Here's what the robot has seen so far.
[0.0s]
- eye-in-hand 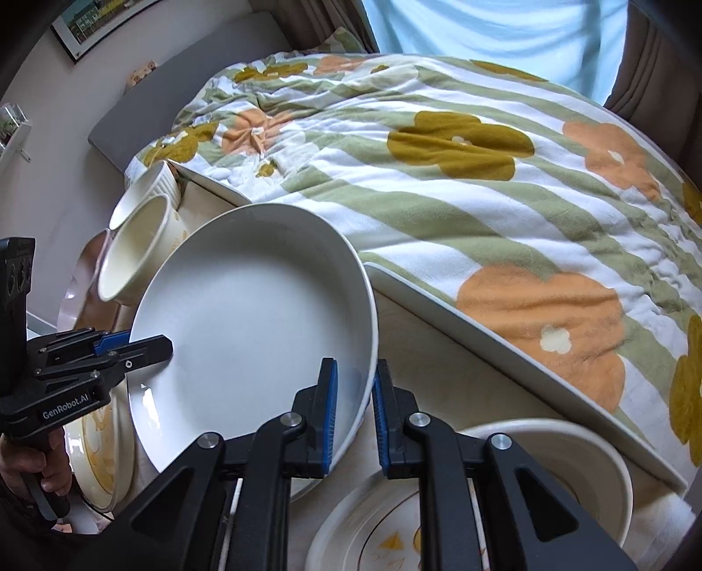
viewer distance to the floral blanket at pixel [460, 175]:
15.8 inches
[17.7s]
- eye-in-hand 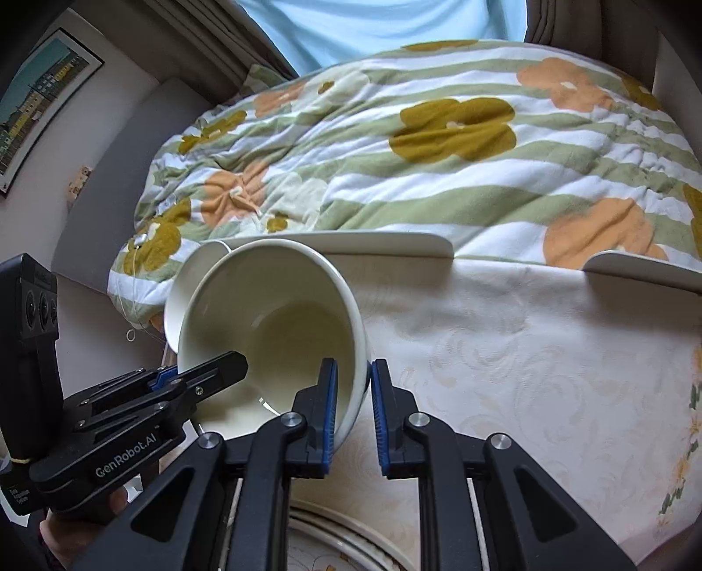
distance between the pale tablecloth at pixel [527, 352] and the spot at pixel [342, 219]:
15.6 inches
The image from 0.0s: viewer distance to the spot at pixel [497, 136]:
16.2 inches
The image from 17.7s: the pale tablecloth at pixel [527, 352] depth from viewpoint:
5.9 inches
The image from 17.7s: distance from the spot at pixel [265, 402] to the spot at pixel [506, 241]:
14.5 inches
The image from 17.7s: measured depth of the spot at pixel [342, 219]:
18.8 inches
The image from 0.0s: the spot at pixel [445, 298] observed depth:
13.0 inches
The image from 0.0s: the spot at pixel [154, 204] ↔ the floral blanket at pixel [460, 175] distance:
17.7 inches
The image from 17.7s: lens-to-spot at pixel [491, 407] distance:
5.9 inches
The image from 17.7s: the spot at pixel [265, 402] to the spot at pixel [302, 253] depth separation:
1.7 inches
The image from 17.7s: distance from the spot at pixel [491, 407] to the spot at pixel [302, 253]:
5.9 inches
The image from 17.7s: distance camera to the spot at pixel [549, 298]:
6.0 inches
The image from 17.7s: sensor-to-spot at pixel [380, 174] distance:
19.0 inches
